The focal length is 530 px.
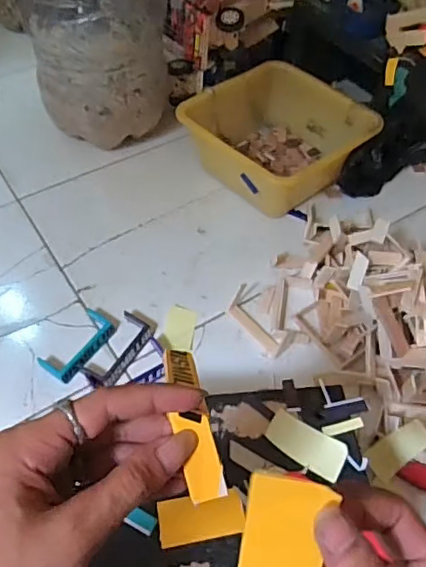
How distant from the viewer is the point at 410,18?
0.841m

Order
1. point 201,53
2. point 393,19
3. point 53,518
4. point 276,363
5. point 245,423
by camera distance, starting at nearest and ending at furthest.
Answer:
point 53,518 < point 245,423 < point 276,363 < point 393,19 < point 201,53

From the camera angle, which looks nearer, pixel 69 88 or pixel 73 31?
pixel 73 31

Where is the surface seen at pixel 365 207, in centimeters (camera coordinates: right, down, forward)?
(26.1, -13.0, 91.1)

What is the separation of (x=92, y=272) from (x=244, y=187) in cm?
28.2

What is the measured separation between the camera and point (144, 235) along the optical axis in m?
0.881

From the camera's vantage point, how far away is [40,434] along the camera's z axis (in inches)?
9.47

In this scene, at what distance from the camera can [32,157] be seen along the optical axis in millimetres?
983

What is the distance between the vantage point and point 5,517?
221 mm

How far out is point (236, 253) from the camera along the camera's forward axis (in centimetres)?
84.9

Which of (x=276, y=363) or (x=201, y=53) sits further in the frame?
(x=201, y=53)

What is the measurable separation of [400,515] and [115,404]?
0.149 m

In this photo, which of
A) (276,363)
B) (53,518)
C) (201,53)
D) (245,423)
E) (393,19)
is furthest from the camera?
(201,53)

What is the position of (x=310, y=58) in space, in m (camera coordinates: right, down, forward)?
(0.202, -0.468, 1.105)

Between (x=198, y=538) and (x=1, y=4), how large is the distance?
46.42 inches

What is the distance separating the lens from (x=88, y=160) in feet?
3.246

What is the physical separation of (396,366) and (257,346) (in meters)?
0.185

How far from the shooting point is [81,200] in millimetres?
926

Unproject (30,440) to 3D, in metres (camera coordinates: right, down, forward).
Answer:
(-0.082, 0.070, 0.239)

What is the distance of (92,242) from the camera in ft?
2.849

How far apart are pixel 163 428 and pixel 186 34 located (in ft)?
2.672

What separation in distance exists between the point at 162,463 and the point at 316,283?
0.583 metres

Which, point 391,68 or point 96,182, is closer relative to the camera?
point 391,68
